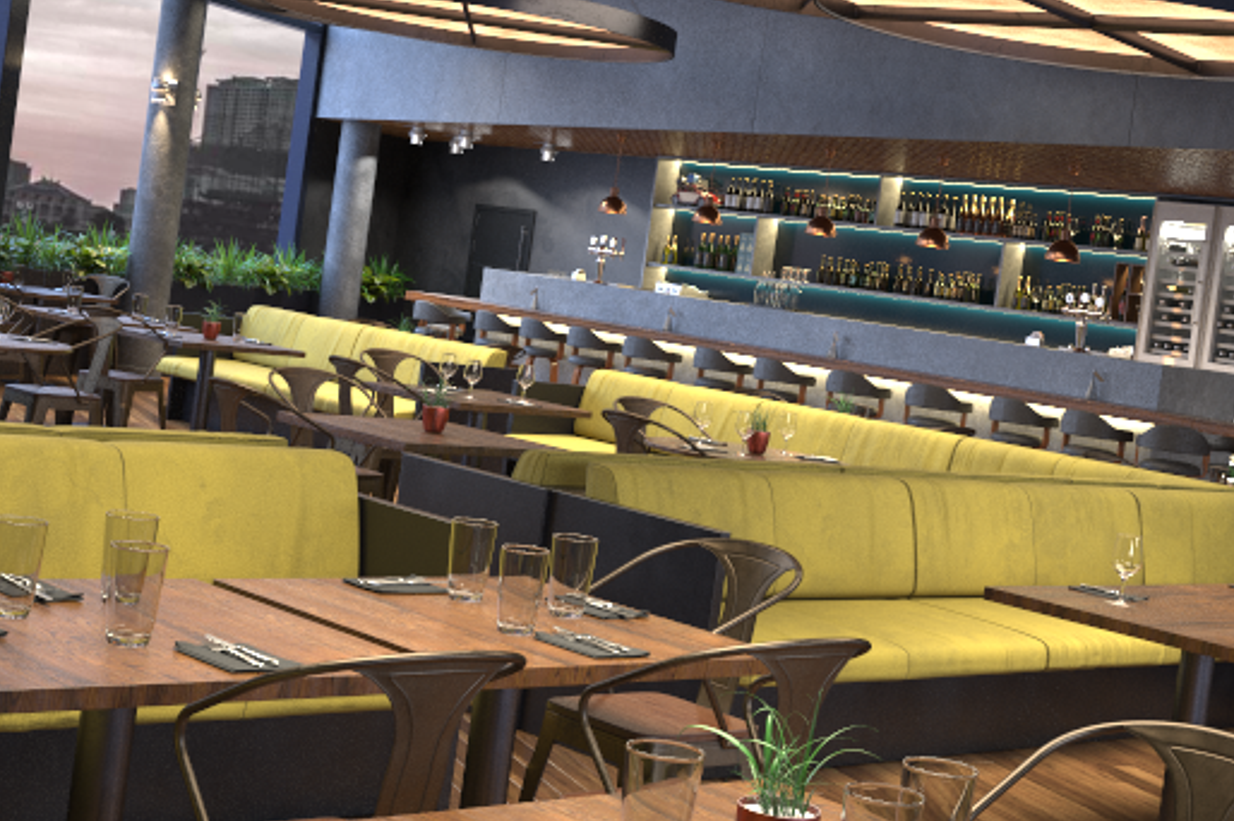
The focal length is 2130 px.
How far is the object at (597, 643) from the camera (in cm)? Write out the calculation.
Edges: (534, 634), (648, 655)
Actual size ≈ 24.0 cm
Size in the image = √((648 − 534)² + (655 − 634)²) = 116 px
Distance = focal length × actual size / size in the image = 2130 × 24.0 / 116 = 440.7 cm
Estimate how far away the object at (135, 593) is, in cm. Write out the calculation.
Edges: (140, 540), (122, 645)
Actual size ≈ 19.1 cm
Size in the image = √((140 − 122)² + (645 − 540)²) = 107 px
Distance = focal length × actual size / size in the image = 2130 × 19.1 / 107 = 380.2 cm
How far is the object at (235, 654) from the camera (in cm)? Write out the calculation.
Edges: (180, 640), (296, 669)
Actual size ≈ 21.5 cm
Size in the image = √((296 − 180)² + (669 − 640)²) = 120 px
Distance = focal length × actual size / size in the image = 2130 × 21.5 / 120 = 381.6 cm
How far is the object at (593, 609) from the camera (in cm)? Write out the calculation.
Edges: (551, 606), (649, 611)
Actual size ≈ 22.6 cm
Size in the image = √((649 − 551)² + (611 − 606)²) = 98 px
Distance = focal length × actual size / size in the image = 2130 × 22.6 / 98 = 491.2 cm
